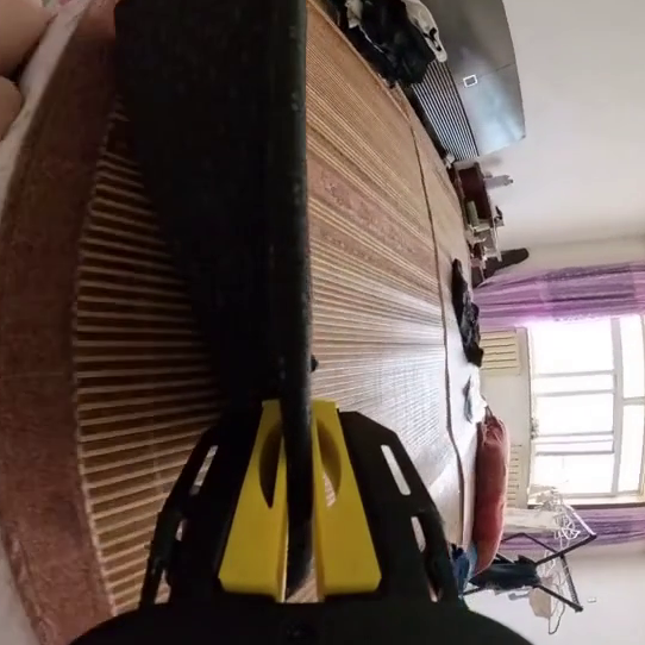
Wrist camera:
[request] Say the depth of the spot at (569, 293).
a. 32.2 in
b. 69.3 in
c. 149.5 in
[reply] c.
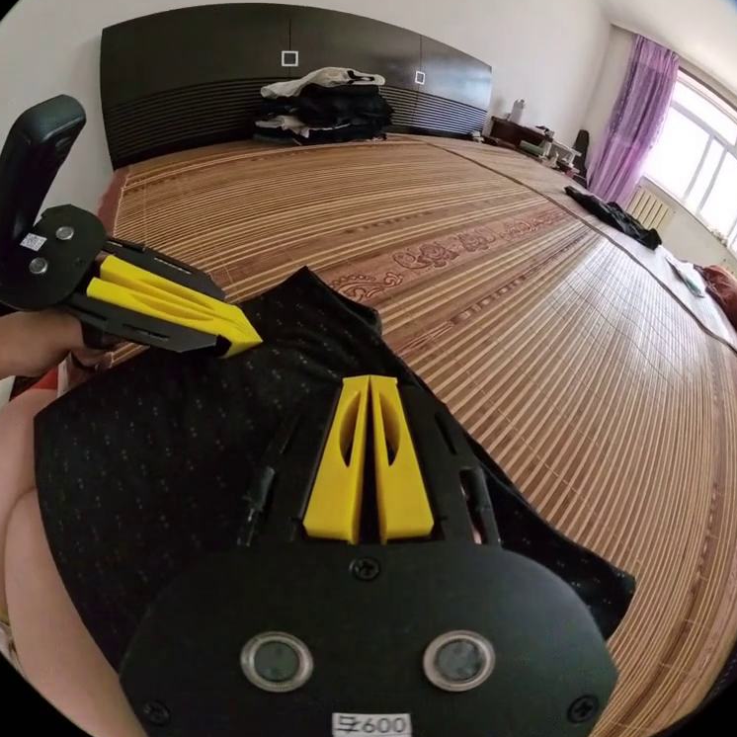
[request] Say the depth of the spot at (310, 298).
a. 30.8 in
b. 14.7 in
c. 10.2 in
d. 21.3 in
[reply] c.
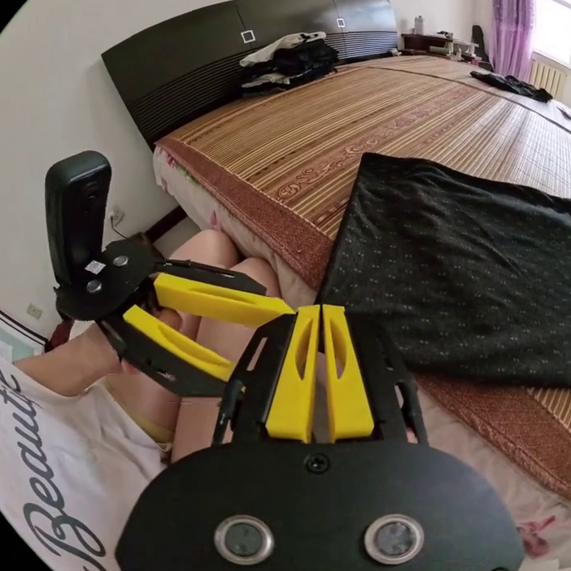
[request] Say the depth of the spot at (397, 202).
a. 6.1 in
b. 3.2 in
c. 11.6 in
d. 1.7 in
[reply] c.
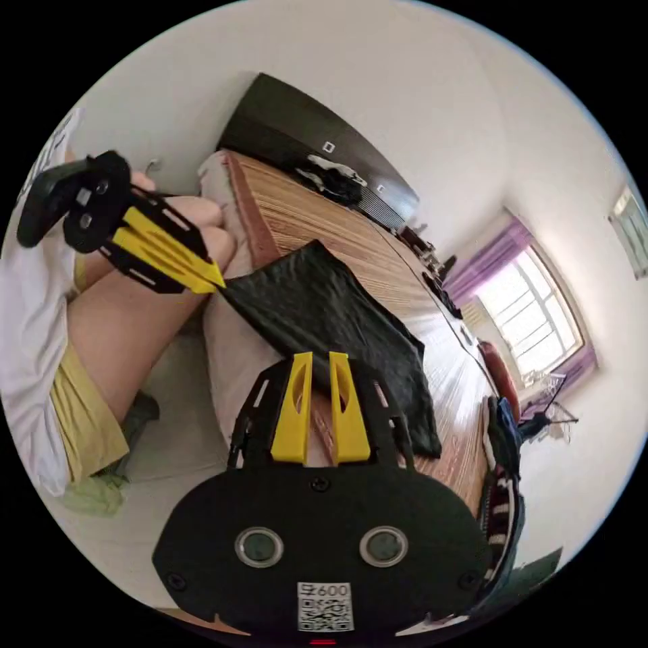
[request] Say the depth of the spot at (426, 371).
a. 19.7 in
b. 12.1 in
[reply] a.
